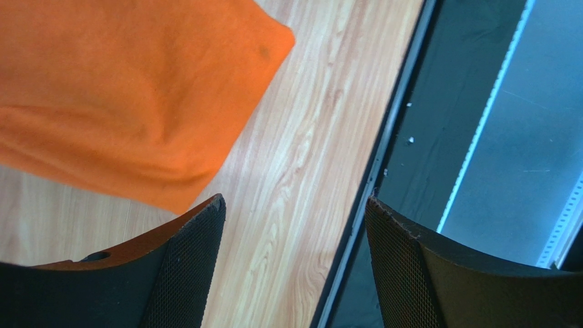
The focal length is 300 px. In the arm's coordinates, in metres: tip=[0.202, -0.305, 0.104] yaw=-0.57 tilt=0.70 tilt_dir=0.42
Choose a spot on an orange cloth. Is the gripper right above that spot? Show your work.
Orange cloth: pixel (136, 76)
Going straight down, the gripper lands at: (243, 156)
Error right in the image ≈ -0.067 m
Error up in the image ≈ 0.060 m
Image right, in the arm's axes = (cos(yaw), sin(yaw)) = (cos(-0.57), sin(-0.57)) = (0.842, -0.540)
Image up, in the arm's axes = (-sin(yaw), cos(yaw)) = (0.540, 0.842)
Move = error right × image right + error up × image up = -0.067 × (0.842, -0.540) + 0.060 × (0.540, 0.842) = (-0.024, 0.087) m
Target = tip + move = (0.202, -0.305) + (-0.024, 0.087) = (0.178, -0.218) m
Distance to move = √((-0.024)² + 0.087²) = 0.090 m
Lined up (within 0.02 m)? 0.090 ≥ 0.02, so no
